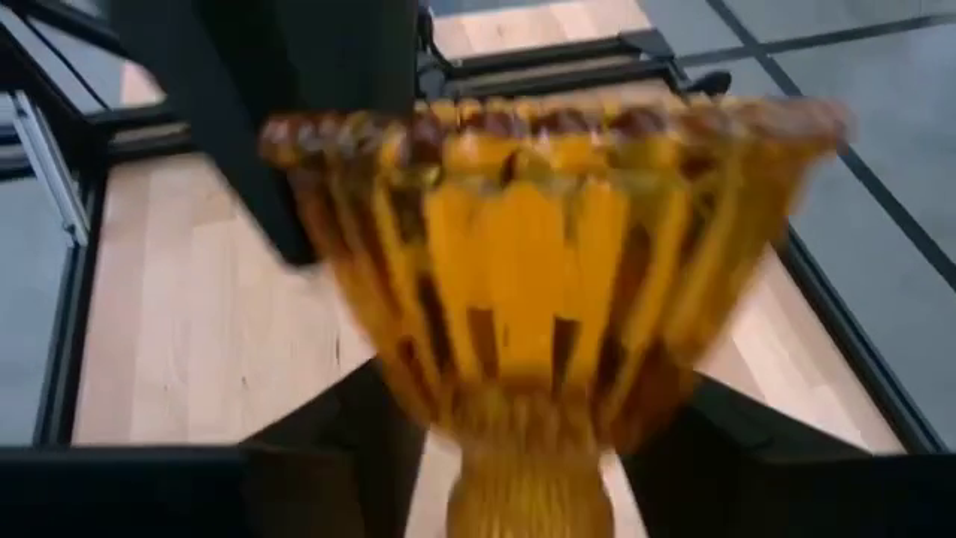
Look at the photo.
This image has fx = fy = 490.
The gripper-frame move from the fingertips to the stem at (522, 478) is 0.003 m left, 0.002 m down and 0.037 m back.
